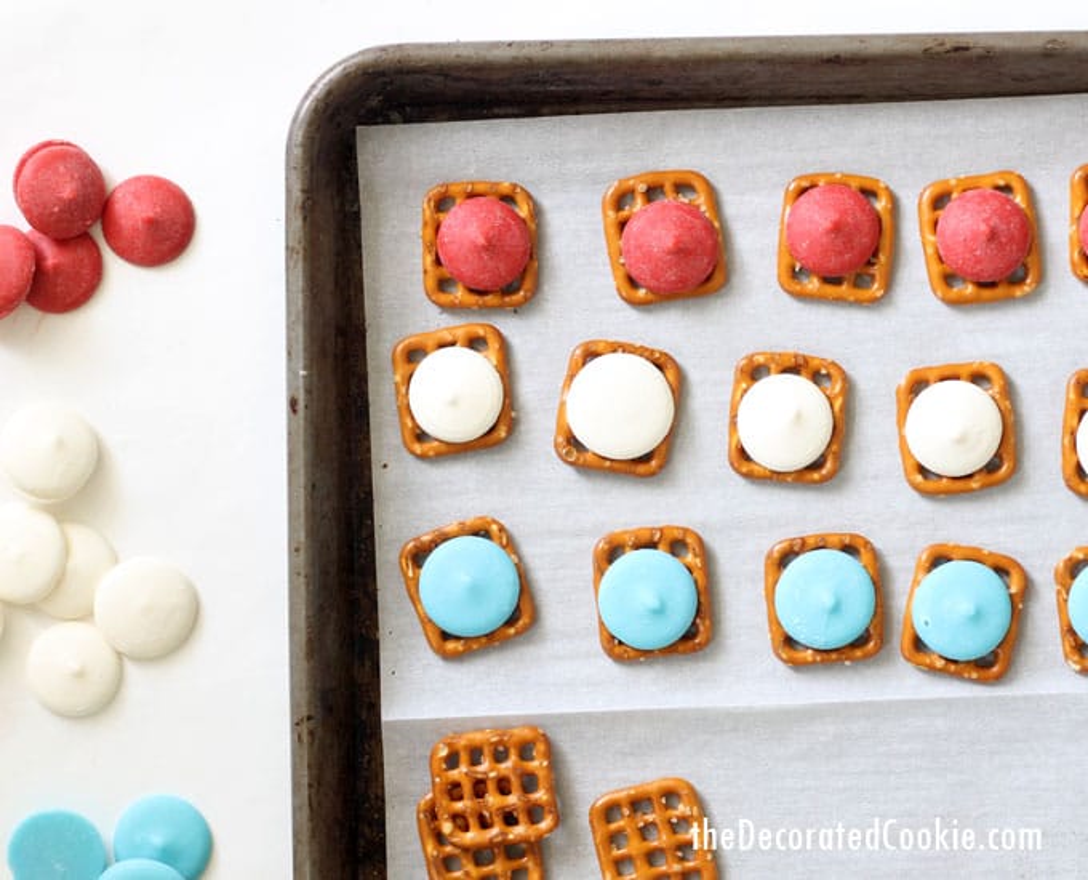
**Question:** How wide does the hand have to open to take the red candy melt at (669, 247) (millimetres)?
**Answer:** 23mm

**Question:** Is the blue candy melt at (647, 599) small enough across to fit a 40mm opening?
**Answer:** yes

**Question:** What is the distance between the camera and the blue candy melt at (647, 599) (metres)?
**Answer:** 0.455m

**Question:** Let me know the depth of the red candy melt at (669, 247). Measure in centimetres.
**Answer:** 45.2cm

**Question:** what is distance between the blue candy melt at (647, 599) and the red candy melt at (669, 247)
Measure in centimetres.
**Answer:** 8.1cm

